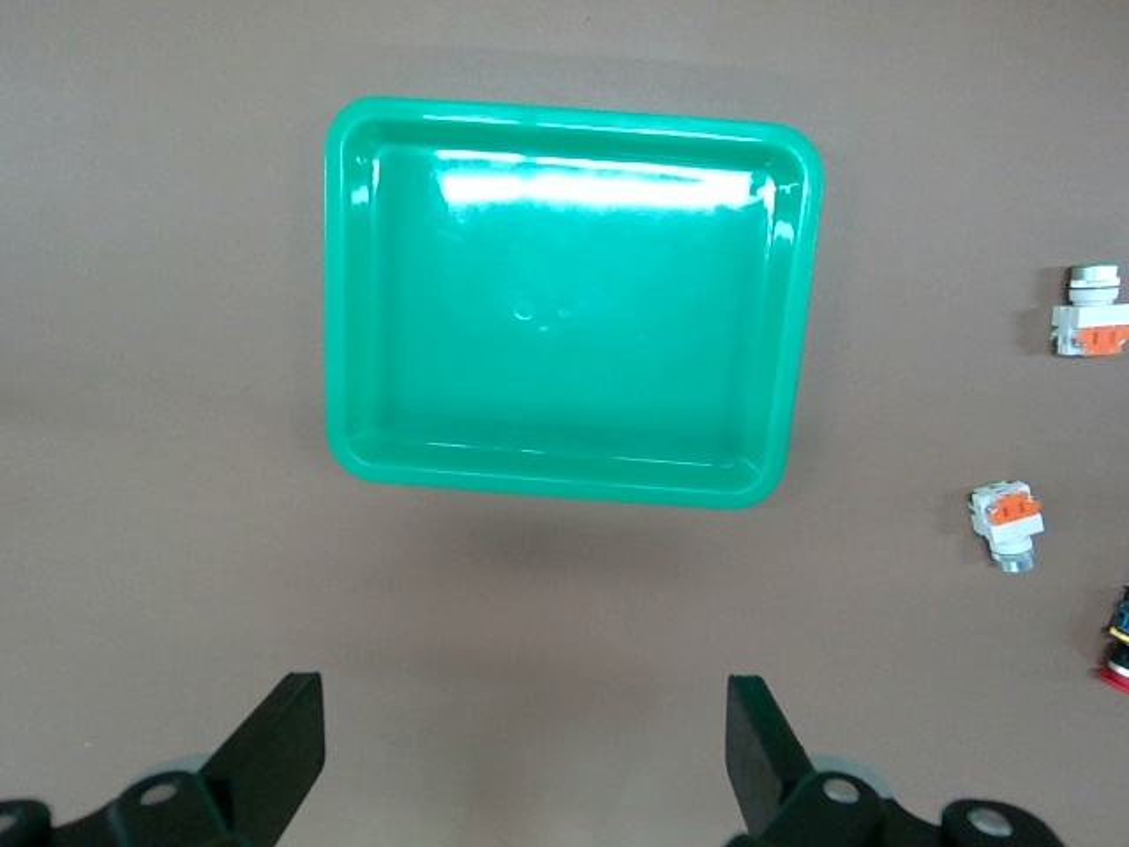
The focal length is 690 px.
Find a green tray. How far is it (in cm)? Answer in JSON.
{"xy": [567, 290], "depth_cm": 49.5}
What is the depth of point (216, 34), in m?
0.466
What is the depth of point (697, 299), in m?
0.493
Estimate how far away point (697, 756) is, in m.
0.575
